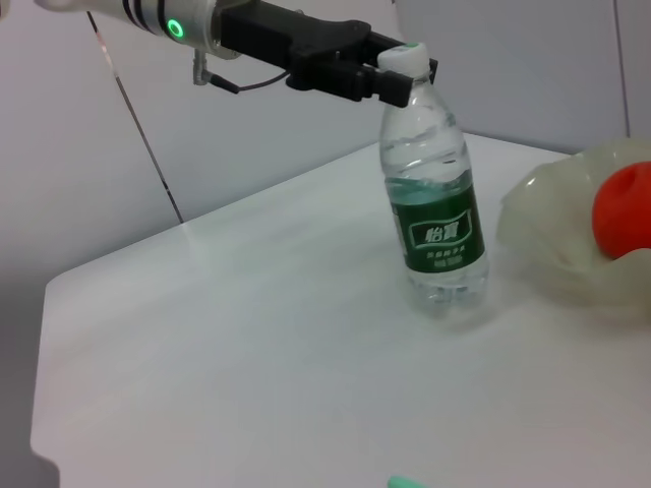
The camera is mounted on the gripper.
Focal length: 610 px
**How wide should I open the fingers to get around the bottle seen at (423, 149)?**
~2.4 in.

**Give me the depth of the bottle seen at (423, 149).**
~16.6 in.

